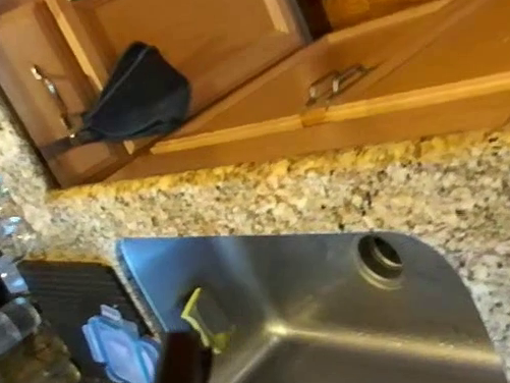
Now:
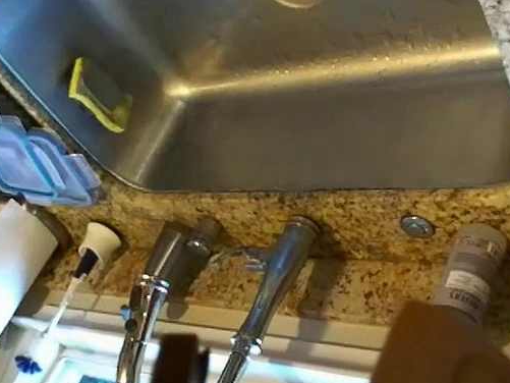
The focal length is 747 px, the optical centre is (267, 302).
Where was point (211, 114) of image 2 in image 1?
[298, 355]
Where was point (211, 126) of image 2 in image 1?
[295, 365]
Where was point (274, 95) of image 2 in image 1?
[353, 351]
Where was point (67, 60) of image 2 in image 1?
[188, 288]
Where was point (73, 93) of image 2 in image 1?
[186, 315]
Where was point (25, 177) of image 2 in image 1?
[131, 372]
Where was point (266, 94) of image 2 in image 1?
[347, 349]
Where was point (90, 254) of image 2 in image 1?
out of view
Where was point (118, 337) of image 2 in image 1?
out of view
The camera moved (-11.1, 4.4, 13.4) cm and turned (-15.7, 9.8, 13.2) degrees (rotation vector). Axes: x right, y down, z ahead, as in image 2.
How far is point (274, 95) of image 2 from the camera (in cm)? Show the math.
Match in image 1: (353, 351)
Lens distortion: small
With the camera's turn undone = (353, 351) rotated by (15.7, -9.8, -13.2) degrees = (211, 139)
Parallax in x = 211 - 274 = -63 px
Pixels from centre = 211 - 267 = -56 px
Depth = (focal length · move right - pixels from centre · move ahead) / parallax = (747 · (-11.1) - (-56) · 13.4) / (-63) = (-8291.7 - (-750.4)) / (-63) = -7541.3 / (-63) = 119.7 cm
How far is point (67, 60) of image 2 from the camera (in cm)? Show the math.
Match in image 1: (188, 288)
Lens distortion: small
With the camera's turn undone = (188, 288) rotated by (15.7, -9.8, -13.2) degrees = (23, 110)
Parallax in y = 110 - 60 = 50 px
Pixels from centre = 110 - 302 = -192 px
Depth = (focal length · move down - pixels from centre · move ahead) / parallax = (747 · 4.4 - (-192) · 13.4) / 50 = (3286.8 - (-2572.8)) / 50 = 5859.6 / 50 = 117.2 cm
